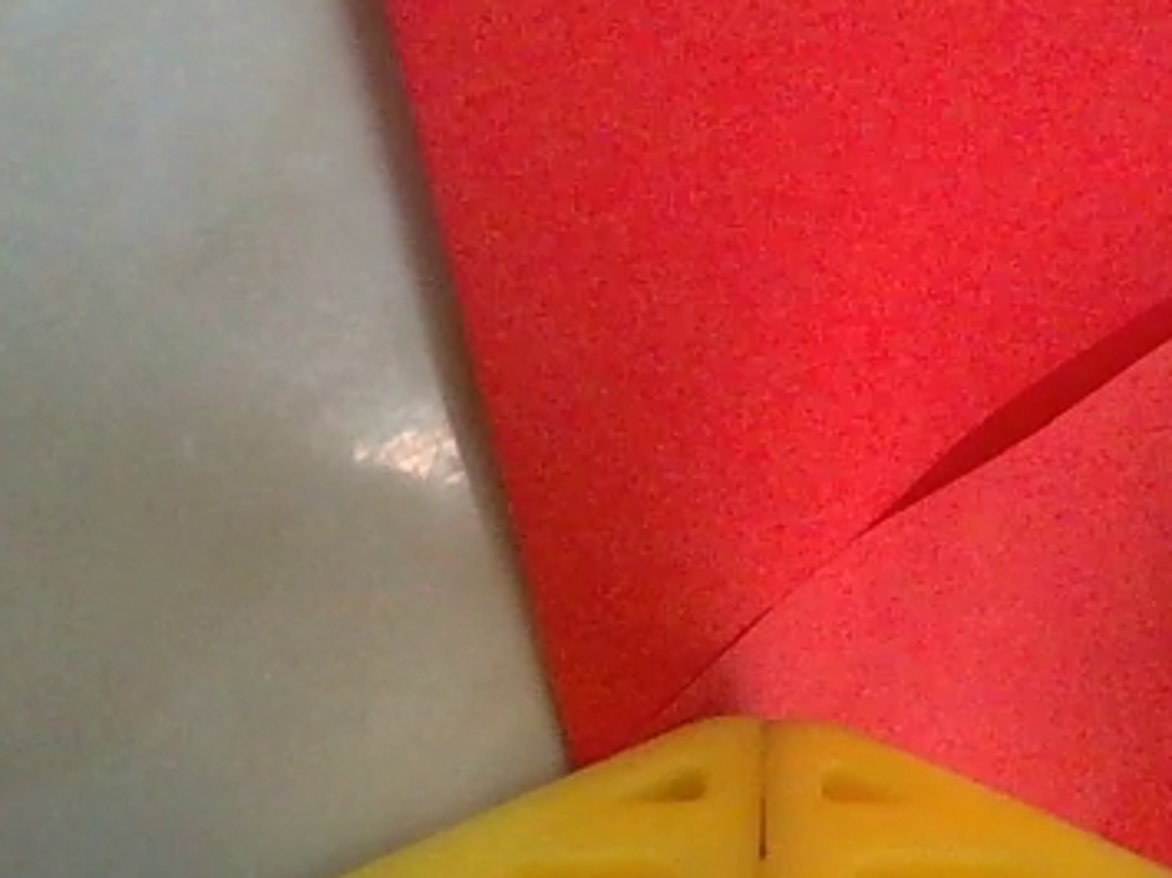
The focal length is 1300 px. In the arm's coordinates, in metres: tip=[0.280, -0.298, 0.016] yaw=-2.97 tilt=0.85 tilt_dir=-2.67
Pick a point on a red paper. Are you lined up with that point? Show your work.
Red paper: pixel (952, 351)
Spot straight below the gripper: (738, 775)
Gap right in the image ~ 0.022 m
Gap up in the image ~ 0.029 m
Image right, in the arm's axes = (cos(yaw), sin(yaw)) = (cos(-2.97), sin(-2.97)) = (-0.985, -0.171)
Image up, in the arm's axes = (-sin(yaw), cos(yaw)) = (0.171, -0.985)
Move = gap right * image right + gap up * image up = 0.022 * (-0.985, -0.171) + 0.029 * (0.171, -0.985) = (-0.017, -0.032) m
Target = tip + move = (0.280, -0.298) + (-0.017, -0.032) = (0.263, -0.330) m
Length of the move = sqrt((-0.017)**2 + (-0.032)**2) = 0.036 m
Lined up (within 0.02 m)? 0.036 >= 0.02, so no
